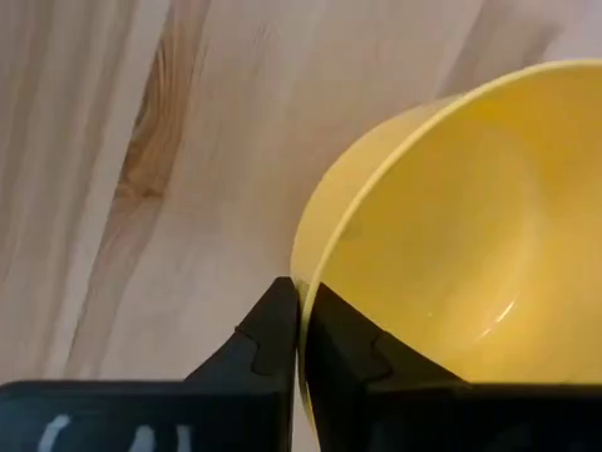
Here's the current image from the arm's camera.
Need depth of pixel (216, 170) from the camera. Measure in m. 0.148
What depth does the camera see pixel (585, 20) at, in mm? 175
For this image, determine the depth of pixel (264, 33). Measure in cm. 14.0
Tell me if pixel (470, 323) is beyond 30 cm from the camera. No.
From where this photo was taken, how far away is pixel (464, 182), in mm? 138
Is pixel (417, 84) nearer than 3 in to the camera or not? No.
